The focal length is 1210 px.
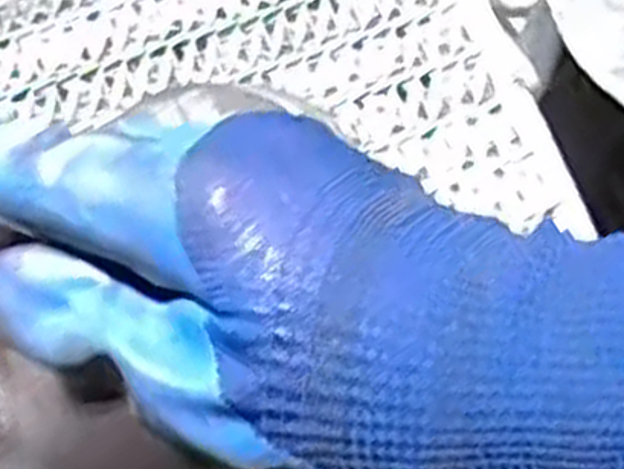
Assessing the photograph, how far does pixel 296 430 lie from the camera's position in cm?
22.5

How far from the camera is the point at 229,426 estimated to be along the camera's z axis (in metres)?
0.228

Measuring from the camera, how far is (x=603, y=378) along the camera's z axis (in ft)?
0.720

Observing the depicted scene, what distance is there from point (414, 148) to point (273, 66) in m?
0.083

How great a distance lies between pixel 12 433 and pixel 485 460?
0.147m

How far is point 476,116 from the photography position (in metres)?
0.592

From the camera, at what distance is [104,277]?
250mm

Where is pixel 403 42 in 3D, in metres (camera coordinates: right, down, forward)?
(0.046, -0.097, 0.609)

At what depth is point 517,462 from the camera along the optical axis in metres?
0.223

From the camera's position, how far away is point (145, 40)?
61.4 centimetres

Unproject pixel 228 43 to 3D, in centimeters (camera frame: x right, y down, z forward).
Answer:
(-4.2, -9.6, 61.2)

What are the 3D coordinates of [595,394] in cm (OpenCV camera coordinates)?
(5.2, 2.9, 21.9)

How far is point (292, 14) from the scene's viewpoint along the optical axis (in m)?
0.617

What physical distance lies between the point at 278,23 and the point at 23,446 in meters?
0.343

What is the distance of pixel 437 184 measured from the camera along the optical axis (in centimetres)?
58.6
